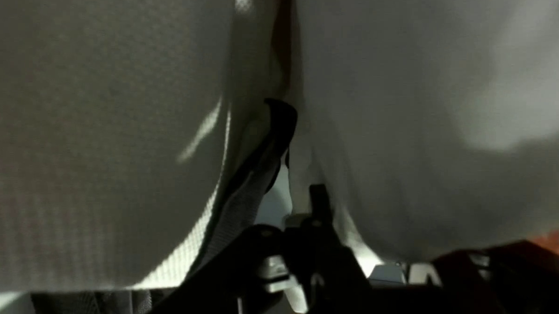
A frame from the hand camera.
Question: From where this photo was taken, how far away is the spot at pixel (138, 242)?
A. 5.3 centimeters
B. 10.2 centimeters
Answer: B. 10.2 centimeters

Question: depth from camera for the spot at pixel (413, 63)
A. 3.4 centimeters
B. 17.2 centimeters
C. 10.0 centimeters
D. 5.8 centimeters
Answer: C. 10.0 centimeters

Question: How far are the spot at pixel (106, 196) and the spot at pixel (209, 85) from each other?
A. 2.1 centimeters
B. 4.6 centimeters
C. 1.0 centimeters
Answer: B. 4.6 centimeters

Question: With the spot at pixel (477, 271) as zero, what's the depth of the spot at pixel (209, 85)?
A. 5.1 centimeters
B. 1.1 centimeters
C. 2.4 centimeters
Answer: C. 2.4 centimeters

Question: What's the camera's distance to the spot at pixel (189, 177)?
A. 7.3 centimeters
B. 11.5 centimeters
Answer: B. 11.5 centimeters

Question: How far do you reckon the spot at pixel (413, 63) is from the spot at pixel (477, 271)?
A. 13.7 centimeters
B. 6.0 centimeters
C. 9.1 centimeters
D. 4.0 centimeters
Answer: B. 6.0 centimeters

